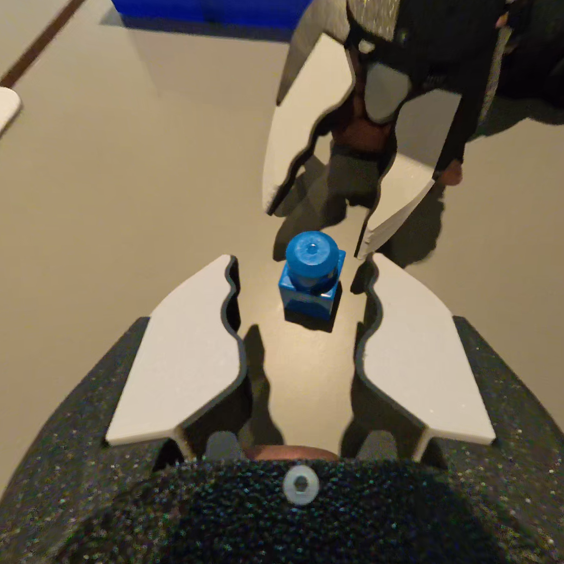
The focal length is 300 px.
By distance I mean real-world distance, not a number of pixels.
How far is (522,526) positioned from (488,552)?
10 millimetres

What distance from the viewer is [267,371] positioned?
0.181 m

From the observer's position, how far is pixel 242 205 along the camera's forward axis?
0.766 feet

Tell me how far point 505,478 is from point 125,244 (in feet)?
0.794

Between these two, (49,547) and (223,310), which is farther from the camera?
(223,310)

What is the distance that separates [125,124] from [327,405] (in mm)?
291

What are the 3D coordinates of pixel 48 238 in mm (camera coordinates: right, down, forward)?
(-170, -32, 235)

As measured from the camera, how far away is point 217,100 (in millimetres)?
286

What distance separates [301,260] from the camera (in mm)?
145

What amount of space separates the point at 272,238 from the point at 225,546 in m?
0.189

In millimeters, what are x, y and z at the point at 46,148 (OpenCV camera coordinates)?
(-202, -115, 275)

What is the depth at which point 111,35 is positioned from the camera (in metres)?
0.342

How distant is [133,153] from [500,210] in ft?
0.982

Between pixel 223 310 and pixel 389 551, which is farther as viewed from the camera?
pixel 223 310

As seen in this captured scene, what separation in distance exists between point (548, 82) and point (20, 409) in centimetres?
44.9

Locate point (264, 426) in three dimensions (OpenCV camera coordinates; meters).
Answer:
(-0.009, 0.081, 0.169)

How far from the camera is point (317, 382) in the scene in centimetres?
17.5

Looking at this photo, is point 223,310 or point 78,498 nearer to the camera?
point 78,498

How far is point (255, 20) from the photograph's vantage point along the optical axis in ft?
1.074

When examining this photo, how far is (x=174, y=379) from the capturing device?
7.4 cm

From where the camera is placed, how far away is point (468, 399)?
0.066 metres
